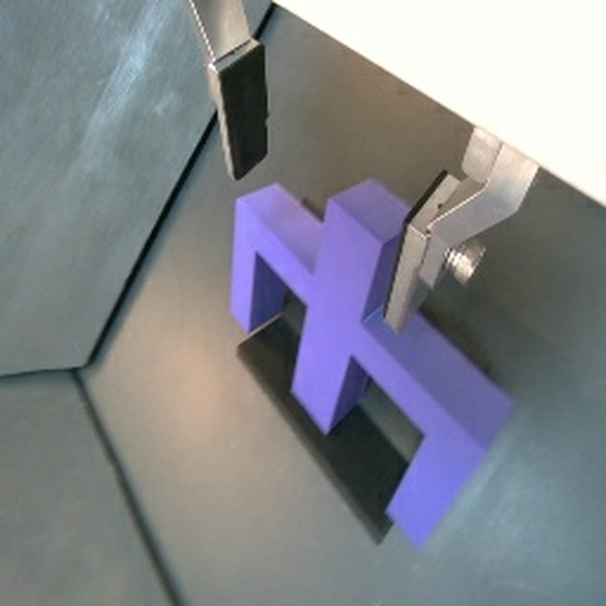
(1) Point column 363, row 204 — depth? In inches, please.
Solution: 6.3 in
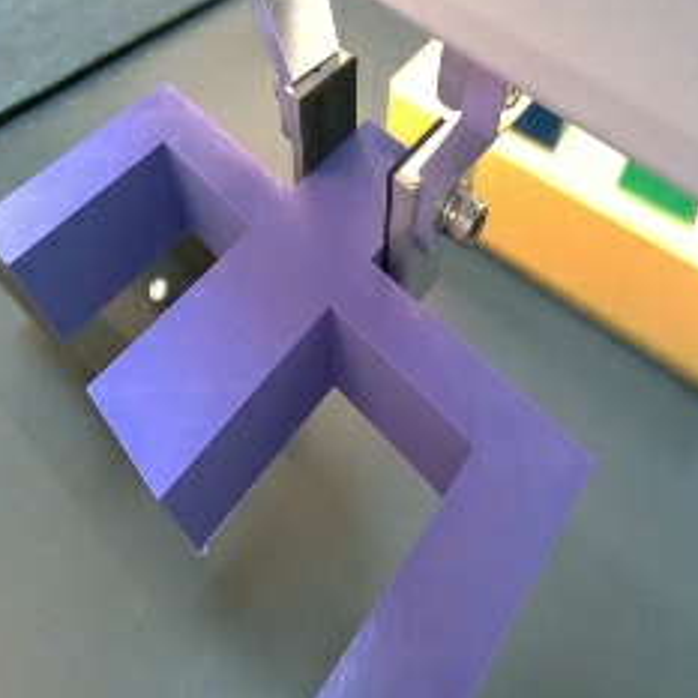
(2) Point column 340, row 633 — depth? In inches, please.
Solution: 7.4 in
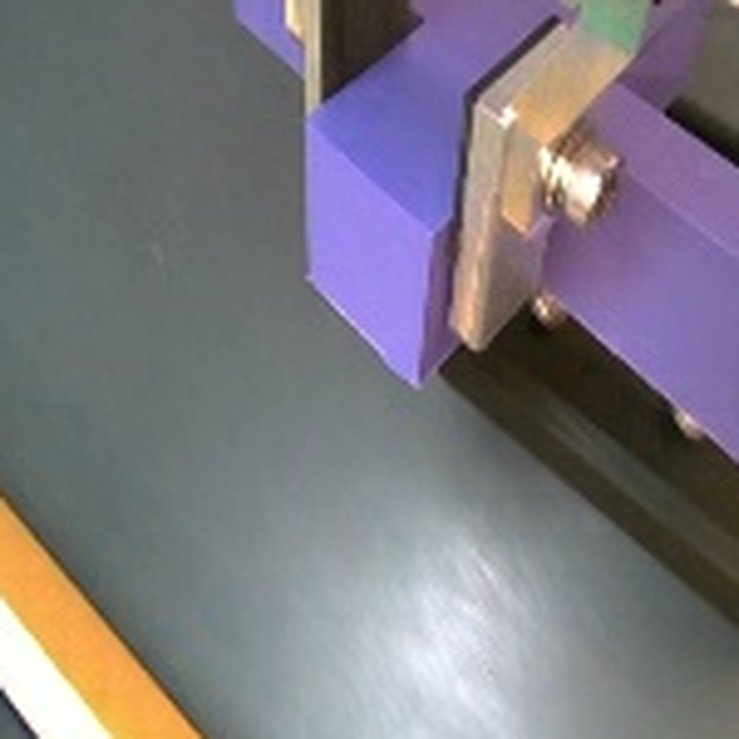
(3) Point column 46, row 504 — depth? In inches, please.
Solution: 11.4 in
